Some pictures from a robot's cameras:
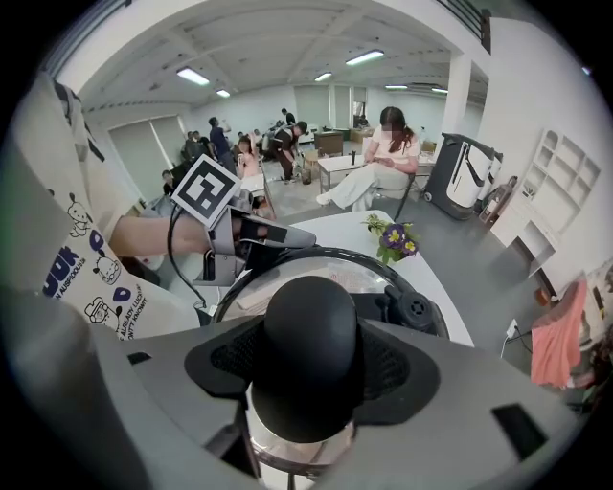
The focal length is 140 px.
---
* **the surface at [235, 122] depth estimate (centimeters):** 381.2
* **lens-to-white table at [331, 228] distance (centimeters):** 53.1
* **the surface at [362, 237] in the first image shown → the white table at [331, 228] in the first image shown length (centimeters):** 11.9
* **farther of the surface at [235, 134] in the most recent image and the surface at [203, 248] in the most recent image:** surface at [235, 134] in the most recent image
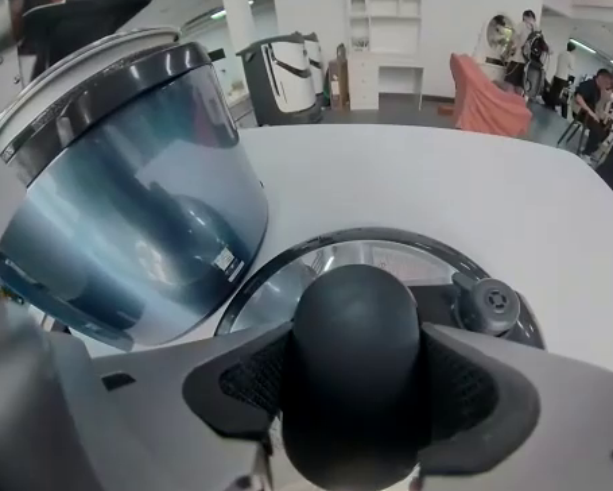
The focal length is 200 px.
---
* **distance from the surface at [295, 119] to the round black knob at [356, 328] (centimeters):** 252.7
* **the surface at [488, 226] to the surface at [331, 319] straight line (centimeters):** 22.5
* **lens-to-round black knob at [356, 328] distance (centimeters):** 7.7
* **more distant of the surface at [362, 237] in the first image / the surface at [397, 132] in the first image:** surface at [397, 132] in the first image
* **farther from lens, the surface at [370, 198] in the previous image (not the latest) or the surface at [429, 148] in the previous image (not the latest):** surface at [429, 148] in the previous image (not the latest)
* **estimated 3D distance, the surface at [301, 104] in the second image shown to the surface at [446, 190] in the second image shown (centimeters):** 236.9
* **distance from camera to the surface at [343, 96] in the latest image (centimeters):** 243.0
